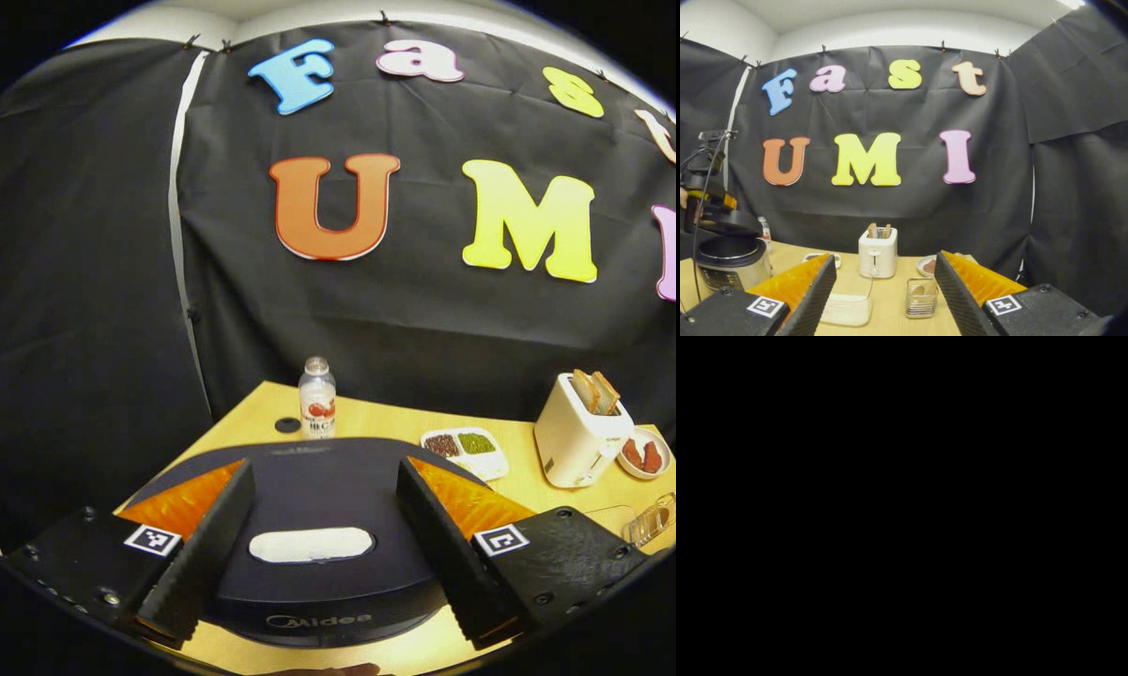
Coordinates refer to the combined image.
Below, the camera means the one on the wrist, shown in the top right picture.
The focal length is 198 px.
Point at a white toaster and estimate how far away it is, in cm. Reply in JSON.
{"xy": [877, 252], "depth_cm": 60.3}
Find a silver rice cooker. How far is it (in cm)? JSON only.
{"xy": [733, 262], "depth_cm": 33.4}
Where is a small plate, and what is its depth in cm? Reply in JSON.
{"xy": [928, 266], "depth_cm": 67.9}
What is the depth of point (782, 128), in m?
1.068
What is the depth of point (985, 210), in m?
0.915
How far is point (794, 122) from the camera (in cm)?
107.4
